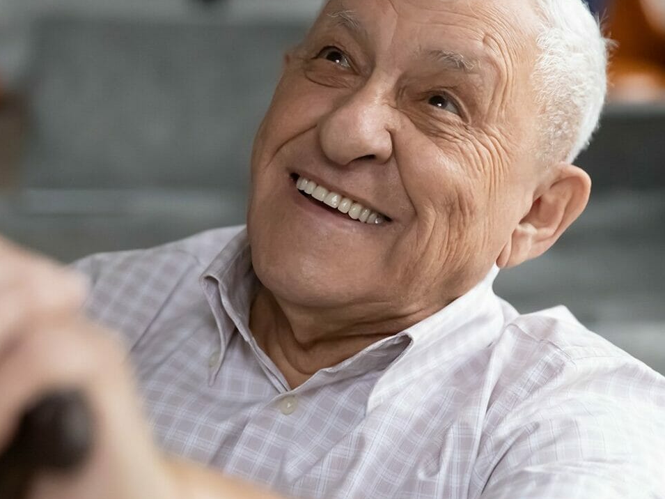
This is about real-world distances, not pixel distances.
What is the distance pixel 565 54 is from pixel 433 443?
51cm

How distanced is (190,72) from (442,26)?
1979 millimetres

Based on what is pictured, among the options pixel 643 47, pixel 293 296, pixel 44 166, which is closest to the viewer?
pixel 293 296

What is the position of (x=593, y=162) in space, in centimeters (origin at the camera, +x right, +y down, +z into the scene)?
(74, -25, 315)

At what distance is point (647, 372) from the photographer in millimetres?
1183

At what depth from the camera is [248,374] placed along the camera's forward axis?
1342mm

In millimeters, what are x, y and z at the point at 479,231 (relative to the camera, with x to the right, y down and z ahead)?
(177, -22, 1338)

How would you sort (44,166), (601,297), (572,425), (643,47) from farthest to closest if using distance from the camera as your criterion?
(643,47) > (44,166) > (601,297) > (572,425)

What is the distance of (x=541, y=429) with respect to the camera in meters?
1.09

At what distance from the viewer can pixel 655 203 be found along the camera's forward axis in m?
3.19

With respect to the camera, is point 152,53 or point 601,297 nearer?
point 601,297

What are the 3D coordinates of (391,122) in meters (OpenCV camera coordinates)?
(0.07, -0.15, 1.31)

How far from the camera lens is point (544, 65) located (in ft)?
4.36

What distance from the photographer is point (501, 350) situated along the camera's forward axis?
1261mm

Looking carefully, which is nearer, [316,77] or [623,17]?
[316,77]

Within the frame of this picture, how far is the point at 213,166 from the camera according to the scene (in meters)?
3.18

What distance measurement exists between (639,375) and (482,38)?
0.42 meters

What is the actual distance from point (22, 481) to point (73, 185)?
2.74 meters

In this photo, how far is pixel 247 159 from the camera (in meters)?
3.18

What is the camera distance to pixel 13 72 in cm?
704

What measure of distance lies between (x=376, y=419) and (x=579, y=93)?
1.60 feet

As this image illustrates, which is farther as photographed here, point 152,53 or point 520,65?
point 152,53

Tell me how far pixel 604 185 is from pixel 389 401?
82.8 inches
